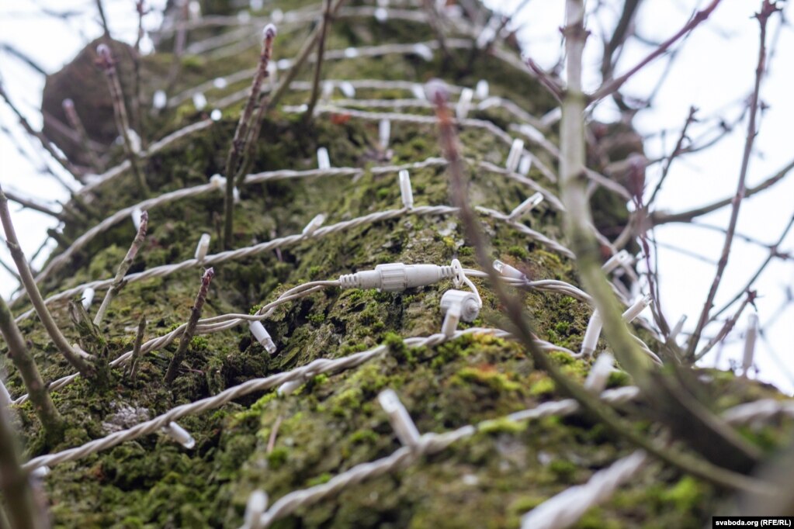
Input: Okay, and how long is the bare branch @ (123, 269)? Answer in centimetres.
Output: 9.0 cm
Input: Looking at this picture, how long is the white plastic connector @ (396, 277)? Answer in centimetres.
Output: 8.6 cm
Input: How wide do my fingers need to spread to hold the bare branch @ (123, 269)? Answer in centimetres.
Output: 0.7 cm
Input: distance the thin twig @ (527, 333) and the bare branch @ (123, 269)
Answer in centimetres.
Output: 33.1 cm
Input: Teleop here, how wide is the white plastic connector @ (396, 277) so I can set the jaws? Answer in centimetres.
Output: 2.1 cm
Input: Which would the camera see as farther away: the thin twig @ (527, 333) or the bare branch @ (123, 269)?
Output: the bare branch
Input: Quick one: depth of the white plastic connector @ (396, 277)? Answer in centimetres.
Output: 67.8 cm
